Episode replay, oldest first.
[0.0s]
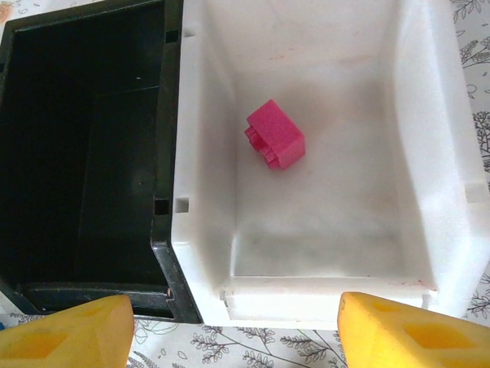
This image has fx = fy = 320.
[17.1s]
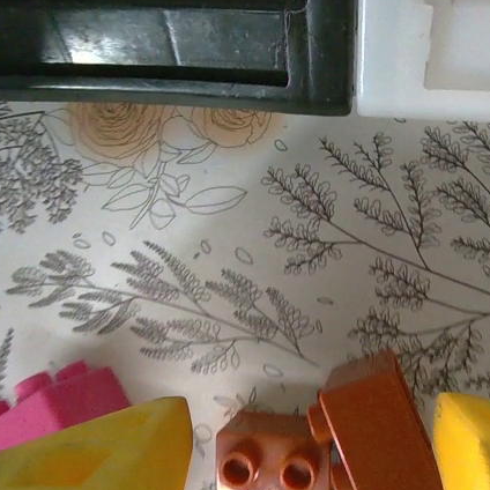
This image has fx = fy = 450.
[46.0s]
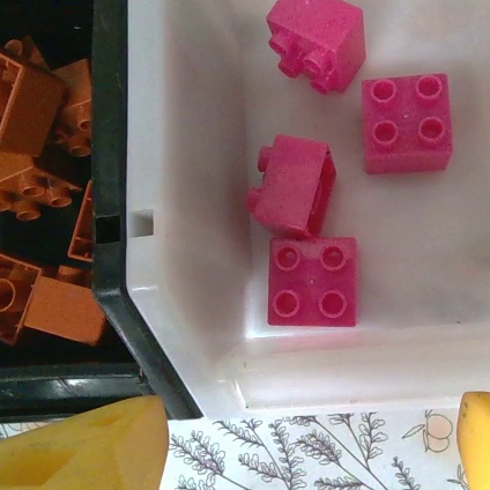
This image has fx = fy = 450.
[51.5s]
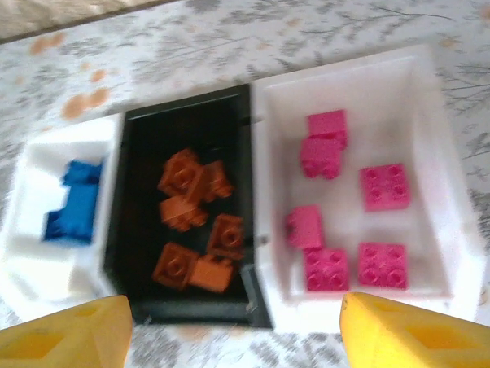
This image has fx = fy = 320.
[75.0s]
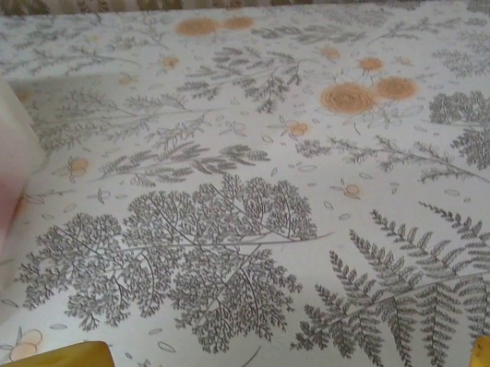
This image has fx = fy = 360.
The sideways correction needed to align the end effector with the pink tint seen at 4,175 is 6.2 in left.
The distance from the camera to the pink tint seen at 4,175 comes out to 7.8 in.
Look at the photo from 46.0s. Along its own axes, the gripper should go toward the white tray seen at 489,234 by 2.7 in right and 0.1 in up.
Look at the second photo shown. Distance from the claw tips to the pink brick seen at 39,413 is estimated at 3.0 in.
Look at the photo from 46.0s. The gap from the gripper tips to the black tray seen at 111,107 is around 3.7 in.
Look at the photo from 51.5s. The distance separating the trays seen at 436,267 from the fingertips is 7.2 in.
